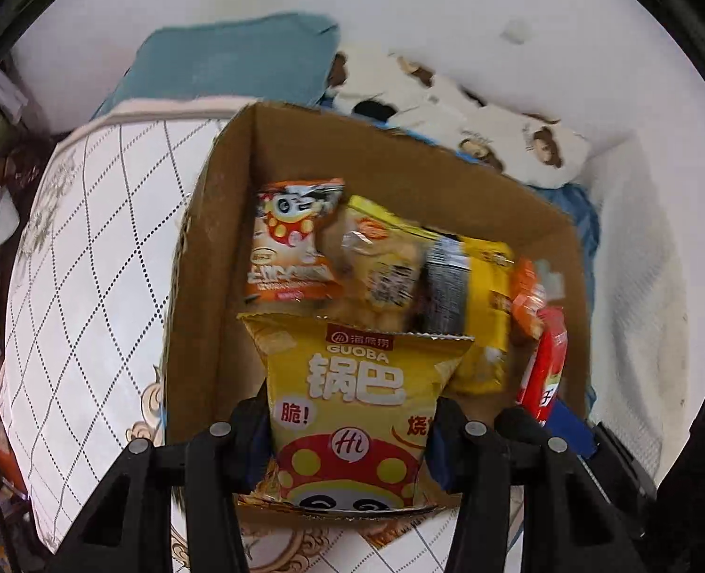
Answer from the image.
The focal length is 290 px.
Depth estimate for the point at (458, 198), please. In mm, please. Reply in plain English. Measured from the camera, the point at (458, 198) is 228 millimeters away.
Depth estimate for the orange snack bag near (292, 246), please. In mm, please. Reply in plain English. Measured from the camera, the orange snack bag near (292, 246) is 218 millimeters away.
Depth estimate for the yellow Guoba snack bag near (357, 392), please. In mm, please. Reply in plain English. Measured from the camera, the yellow Guoba snack bag near (357, 392) is 88 millimeters away.
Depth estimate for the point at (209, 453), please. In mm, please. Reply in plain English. Measured from the camera, the point at (209, 453) is 64 millimeters away.
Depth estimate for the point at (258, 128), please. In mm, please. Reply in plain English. Measured from the camera, the point at (258, 128) is 170 millimeters away.
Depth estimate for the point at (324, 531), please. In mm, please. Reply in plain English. Measured from the camera, the point at (324, 531) is 195 millimeters away.
